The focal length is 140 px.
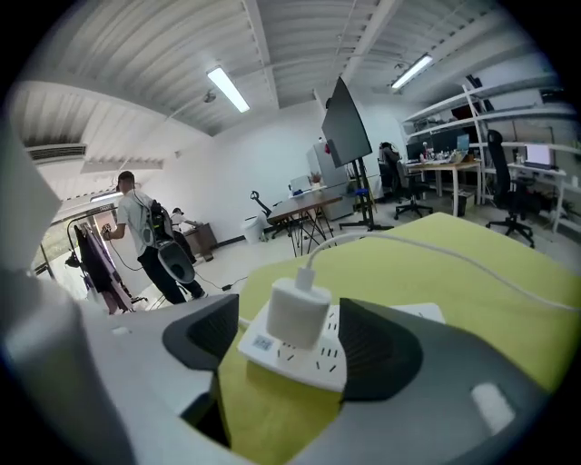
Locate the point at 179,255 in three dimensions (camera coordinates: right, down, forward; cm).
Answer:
(-120.2, 27.7, 124.1)

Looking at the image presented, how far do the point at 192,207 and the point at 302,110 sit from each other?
361.9 centimetres

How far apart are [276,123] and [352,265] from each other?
3.396m

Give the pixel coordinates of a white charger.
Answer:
[297,313]

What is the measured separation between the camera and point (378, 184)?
270.3 cm

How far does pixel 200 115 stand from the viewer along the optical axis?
6.291 ft

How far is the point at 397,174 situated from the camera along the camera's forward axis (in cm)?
163.3

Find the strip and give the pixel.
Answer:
[304,359]

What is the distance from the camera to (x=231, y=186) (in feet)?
9.902

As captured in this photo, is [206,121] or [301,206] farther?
[206,121]

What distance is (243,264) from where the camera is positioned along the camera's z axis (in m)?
2.170

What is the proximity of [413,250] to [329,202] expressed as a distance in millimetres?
792

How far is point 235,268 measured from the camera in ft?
7.026

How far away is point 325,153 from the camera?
2243 mm

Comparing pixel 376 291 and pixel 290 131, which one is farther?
pixel 290 131

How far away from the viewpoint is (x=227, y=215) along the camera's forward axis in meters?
3.236

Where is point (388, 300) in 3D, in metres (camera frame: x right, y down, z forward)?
(0.141, 0.099, 0.157)

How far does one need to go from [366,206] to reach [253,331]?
2903 millimetres
